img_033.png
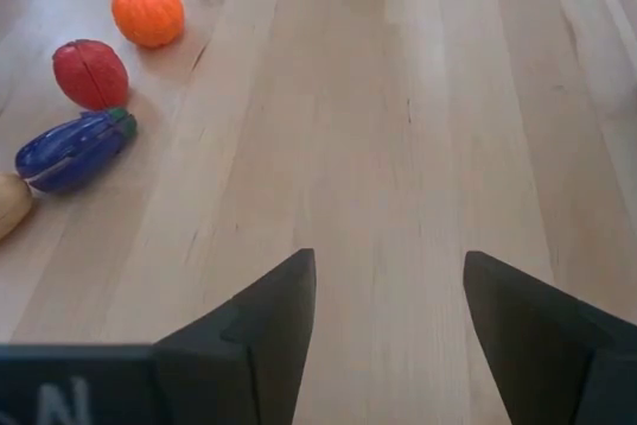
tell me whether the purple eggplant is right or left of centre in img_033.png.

Left

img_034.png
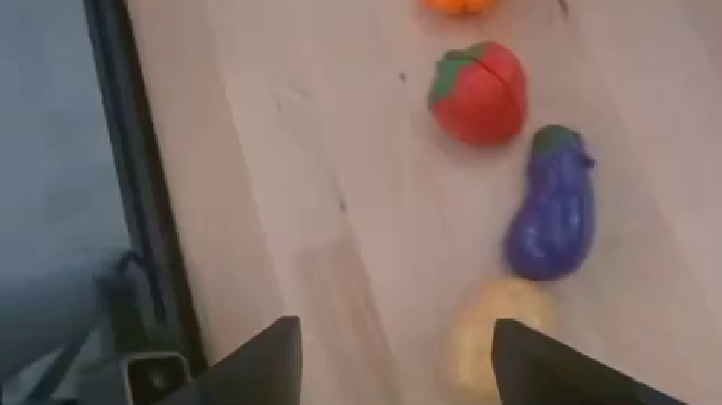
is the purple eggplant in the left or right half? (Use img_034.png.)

Right

